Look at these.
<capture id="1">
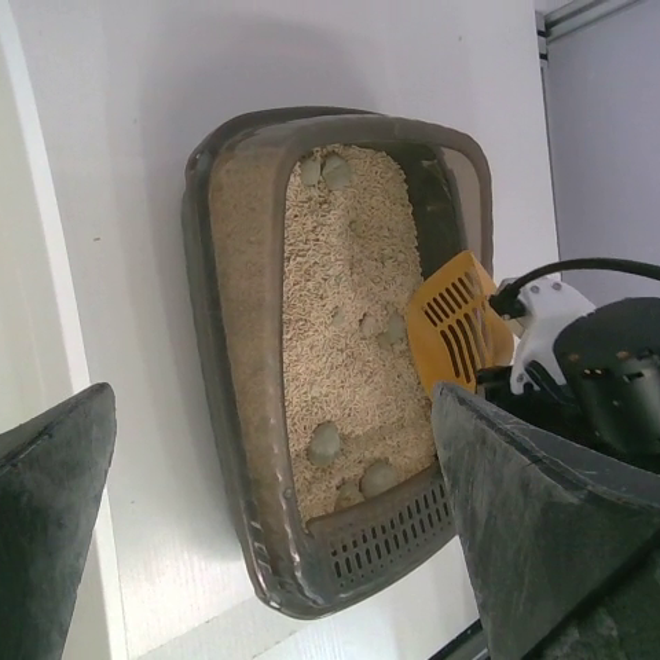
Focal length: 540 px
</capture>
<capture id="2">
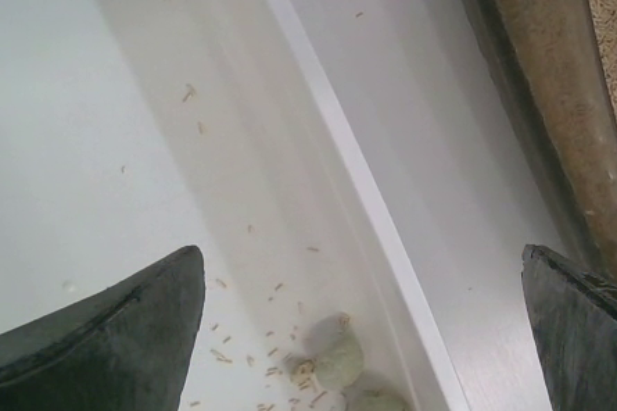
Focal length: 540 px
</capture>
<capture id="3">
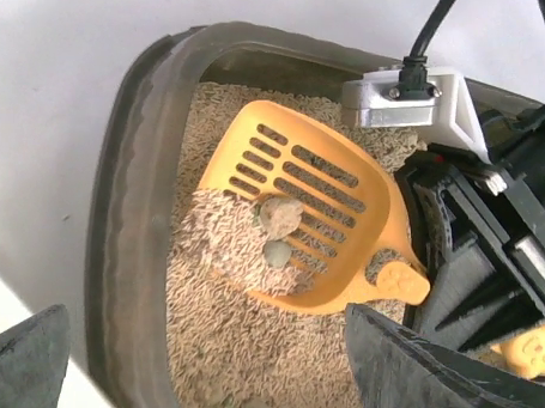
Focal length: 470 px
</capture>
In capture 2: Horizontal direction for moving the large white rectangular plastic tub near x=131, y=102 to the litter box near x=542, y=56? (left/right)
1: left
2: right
2: right

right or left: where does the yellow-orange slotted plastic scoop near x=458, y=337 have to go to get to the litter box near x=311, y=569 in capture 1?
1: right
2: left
2: left

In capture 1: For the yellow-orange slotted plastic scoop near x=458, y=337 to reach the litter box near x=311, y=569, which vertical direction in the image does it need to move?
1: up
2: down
2: down

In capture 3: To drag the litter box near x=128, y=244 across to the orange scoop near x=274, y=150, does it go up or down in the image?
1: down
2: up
2: up

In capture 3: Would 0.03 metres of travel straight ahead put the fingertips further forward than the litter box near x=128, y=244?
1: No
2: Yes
1: No

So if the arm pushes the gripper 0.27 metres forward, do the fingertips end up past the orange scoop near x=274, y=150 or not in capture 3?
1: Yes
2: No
1: Yes

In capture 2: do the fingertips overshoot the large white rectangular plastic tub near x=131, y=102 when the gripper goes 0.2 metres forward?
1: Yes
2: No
1: Yes

